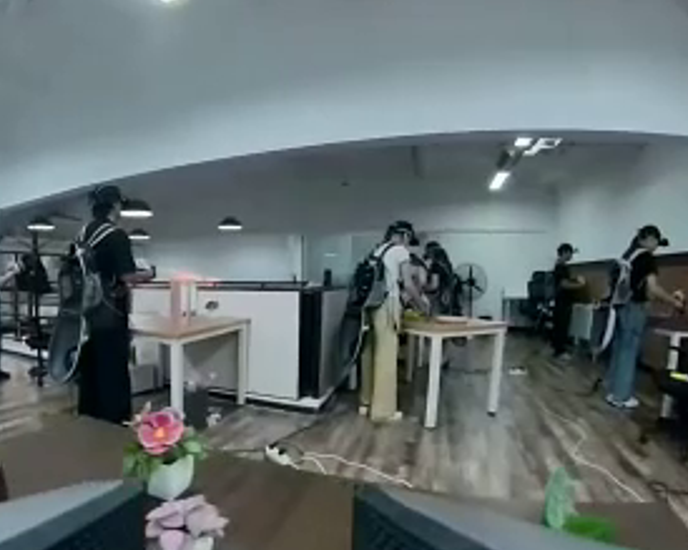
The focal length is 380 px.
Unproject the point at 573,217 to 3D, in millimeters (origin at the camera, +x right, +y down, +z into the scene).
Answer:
(3293, -833, 5271)

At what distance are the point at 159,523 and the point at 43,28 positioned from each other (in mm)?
4555

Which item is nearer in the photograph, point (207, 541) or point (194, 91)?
point (207, 541)

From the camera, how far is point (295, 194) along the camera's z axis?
17.756 feet

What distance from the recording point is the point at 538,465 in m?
2.063

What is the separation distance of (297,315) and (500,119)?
204.1cm

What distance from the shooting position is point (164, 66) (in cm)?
318.2

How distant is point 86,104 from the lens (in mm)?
3416

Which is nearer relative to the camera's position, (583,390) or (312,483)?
(312,483)

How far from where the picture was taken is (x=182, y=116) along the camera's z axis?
10.371 ft

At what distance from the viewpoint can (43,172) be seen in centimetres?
358.5

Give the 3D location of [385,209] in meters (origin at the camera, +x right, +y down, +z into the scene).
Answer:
(0.605, -0.935, 5.545)

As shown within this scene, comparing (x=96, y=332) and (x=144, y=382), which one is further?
(x=144, y=382)

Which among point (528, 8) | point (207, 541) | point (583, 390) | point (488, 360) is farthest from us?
point (488, 360)

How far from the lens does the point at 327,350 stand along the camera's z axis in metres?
3.090

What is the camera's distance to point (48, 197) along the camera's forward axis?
3648mm

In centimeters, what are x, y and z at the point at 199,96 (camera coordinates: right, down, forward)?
(-124.1, -164.9, 311.5)

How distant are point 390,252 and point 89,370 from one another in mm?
2188

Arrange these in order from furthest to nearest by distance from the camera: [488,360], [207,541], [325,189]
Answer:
1. [325,189]
2. [488,360]
3. [207,541]

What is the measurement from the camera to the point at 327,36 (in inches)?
112.63

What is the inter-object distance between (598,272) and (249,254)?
16.452ft

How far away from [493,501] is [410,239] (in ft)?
8.456

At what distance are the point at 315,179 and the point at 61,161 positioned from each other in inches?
134.17
